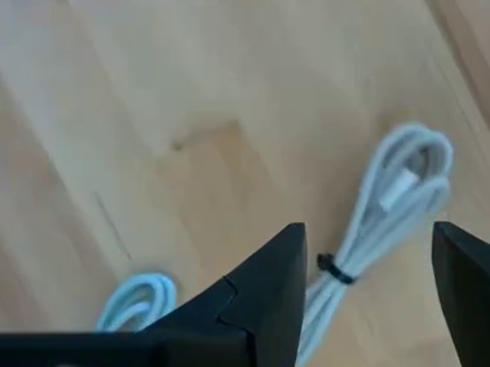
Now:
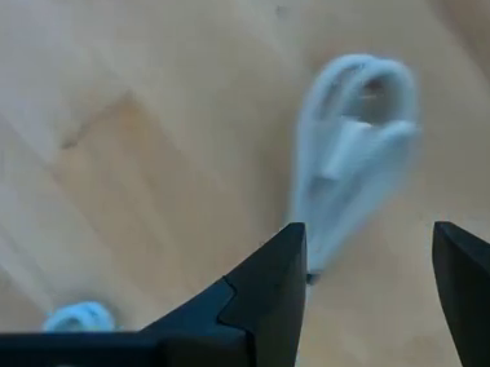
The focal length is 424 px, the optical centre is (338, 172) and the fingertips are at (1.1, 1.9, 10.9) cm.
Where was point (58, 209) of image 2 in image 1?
[155, 196]
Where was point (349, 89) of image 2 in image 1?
[408, 149]
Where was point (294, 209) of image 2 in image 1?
[351, 228]
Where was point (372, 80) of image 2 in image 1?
[426, 146]
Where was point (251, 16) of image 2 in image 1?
[341, 82]
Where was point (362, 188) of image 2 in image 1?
[403, 221]
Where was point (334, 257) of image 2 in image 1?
[369, 268]
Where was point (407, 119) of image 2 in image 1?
[446, 177]
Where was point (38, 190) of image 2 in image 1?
[142, 178]
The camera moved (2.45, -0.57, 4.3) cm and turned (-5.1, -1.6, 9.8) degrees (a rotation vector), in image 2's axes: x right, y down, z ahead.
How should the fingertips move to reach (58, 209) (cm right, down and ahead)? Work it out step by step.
In image 1: (155, 196)
Lens distortion: small
Corrected for the turn = (155, 196) rotated by (5.1, 1.6, -9.8) degrees = (173, 188)
Disparity in x = 173 - 58 = 115 px
Pixels from centre = 173 - 338 = -165 px
Depth = (focal length * move right - pixels from centre * move ahead) / disparity = (424 * 2.45 - (-165) * 4.3) / 115 = (1038.8 - (-709.5)) / 115 = 1748.3 / 115 = 15.2 cm
Right of the camera ≈ -10.2 cm
Down from the camera ≈ 1.4 cm
Offset = (right, down, depth) - fingertips = (-10.2, 1.4, 15.2) - (1.1, 1.9, 10.9) = (-11.3, -0.5, 4.3) cm
Between the fingers? no
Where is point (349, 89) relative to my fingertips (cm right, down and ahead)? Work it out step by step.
In image 1: (408, 149)
Lens distortion: small
Corrected for the turn = (408, 149) rotated by (5.1, 1.6, -9.8) degrees = (413, 98)
Disparity in x = 413 - 349 = 64 px
Pixels from centre = 413 - 338 = 75 px
Depth = (focal length * move right - pixels from centre * move ahead) / disparity = (424 * 2.45 - 75 * 4.3) / 64 = (1038.8 - 322.5) / 64 = 716.3 / 64 = 11.2 cm
Right of the camera = (x - centre x) * depth / focal length = (349 - 338) * 11.2 / 424 = 0.3 cm
Down from the camera = (y - centre y) * depth / focal length = (89 - 172) * 11.2 / 424 = -2.2 cm
Offset = (right, down, depth) - fingertips = (0.3, -2.2, 11.2) - (1.1, 1.9, 10.9) = (-0.8, -4.1, 0.3) cm
Between the fingers? no
